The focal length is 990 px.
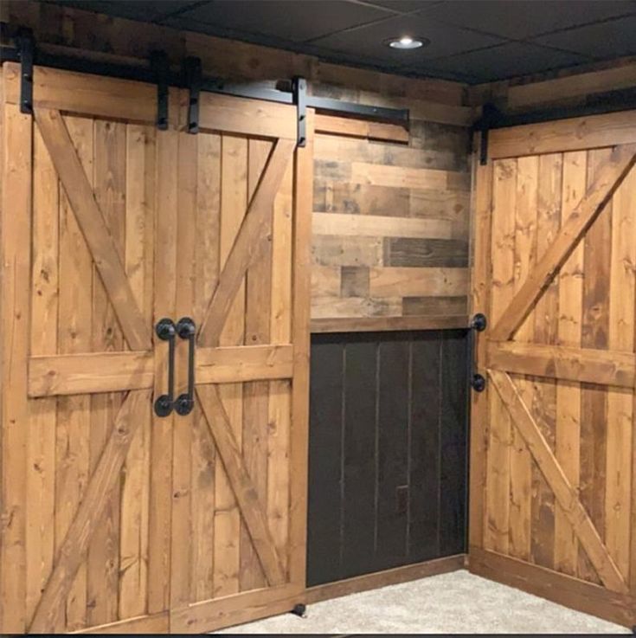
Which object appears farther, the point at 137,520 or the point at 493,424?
the point at 493,424

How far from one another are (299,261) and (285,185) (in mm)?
324

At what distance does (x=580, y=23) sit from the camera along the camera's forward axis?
148 inches

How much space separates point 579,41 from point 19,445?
2.68 meters

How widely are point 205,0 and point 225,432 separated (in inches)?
66.6

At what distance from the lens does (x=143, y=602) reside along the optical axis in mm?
3918

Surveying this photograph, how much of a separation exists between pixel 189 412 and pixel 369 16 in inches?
66.3

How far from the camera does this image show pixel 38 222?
141 inches

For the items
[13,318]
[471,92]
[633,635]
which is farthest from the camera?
[471,92]

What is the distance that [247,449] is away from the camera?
4168mm

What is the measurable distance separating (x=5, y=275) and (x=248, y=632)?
176 cm

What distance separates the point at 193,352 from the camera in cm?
395

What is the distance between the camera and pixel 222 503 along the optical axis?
13.5 ft

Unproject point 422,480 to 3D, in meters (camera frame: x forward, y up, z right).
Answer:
(4.82, -0.78, 0.51)

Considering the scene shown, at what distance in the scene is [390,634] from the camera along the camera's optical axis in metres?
4.08

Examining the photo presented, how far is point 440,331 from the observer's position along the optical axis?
4.84 meters

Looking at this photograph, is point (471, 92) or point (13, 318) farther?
point (471, 92)

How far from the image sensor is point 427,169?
4754 millimetres

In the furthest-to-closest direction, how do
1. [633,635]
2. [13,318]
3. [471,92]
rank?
[471,92] → [633,635] → [13,318]

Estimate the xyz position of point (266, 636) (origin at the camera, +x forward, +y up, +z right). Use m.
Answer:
(4.05, -1.29, -0.21)

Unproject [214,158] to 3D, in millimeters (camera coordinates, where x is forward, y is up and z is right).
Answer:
(4004, 646, -419)

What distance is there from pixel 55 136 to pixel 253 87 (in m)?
0.89
